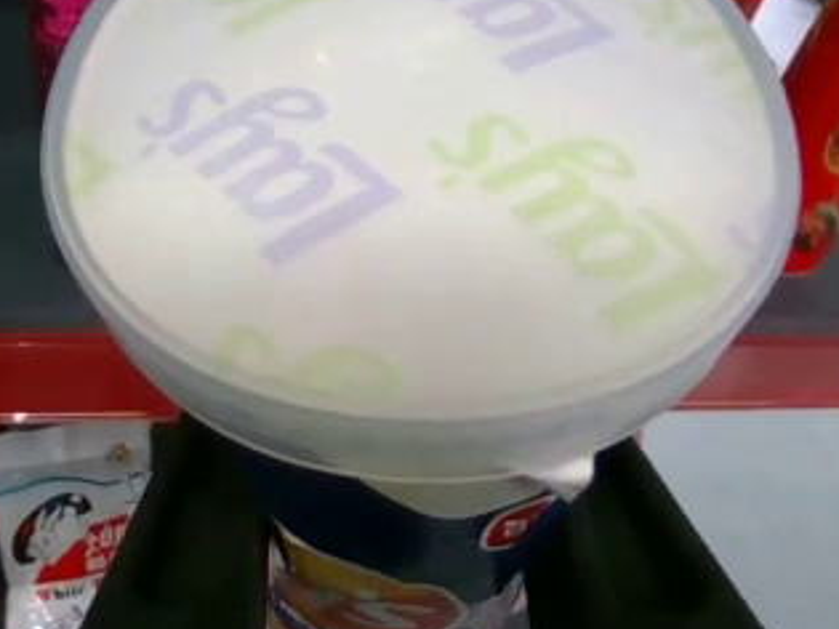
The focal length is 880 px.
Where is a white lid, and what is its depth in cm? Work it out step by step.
Position in the image: (419, 174)
Endpoints: (46, 186), (797, 186)
Span in pixels = 797 − 46 = 751 px
Real span ≈ 6.3 cm
Distance = focal length × real span ÷ span in pixels = 880 × 6.3 ÷ 751 = 7.4 cm
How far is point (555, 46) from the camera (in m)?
0.08
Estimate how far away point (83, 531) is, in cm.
71.4
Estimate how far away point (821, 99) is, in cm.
39.7
